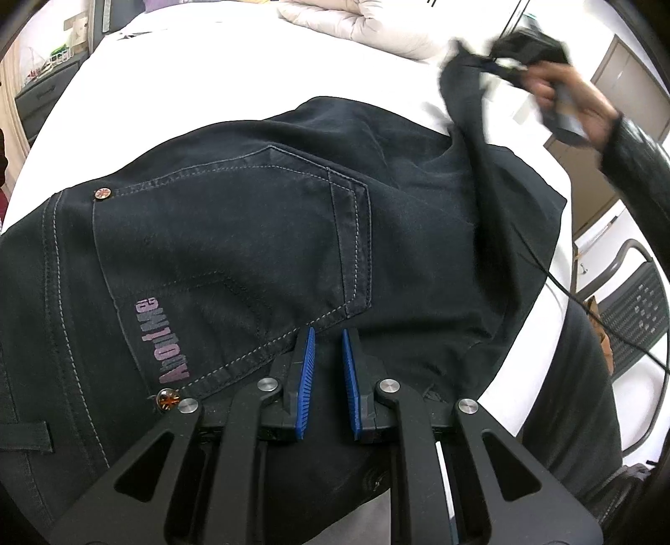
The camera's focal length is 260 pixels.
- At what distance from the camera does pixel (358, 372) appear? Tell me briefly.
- Maybe 84 mm.
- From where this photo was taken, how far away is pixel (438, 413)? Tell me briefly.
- Close to 64 mm.
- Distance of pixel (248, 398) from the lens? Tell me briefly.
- 67 mm.
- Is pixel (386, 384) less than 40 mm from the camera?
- Nope
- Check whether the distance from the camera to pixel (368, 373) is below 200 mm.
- Yep
